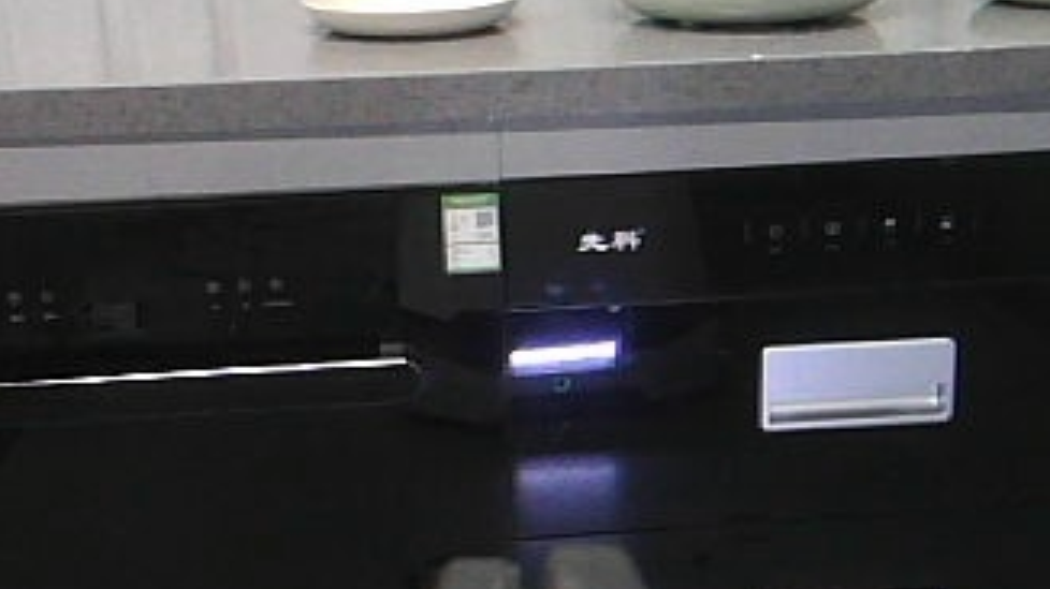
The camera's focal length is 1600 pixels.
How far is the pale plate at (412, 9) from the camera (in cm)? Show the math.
Actual size ≈ 17.5 cm
Endpoints: (307, 9), (510, 9)
Apparent size = 510 − 307 = 203 px
Depth = focal length × actual size / apparent size = 1600 × 17.5 / 203 = 137.9 cm
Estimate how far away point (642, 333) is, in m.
1.304
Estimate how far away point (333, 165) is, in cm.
123.7
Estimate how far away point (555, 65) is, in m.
1.231
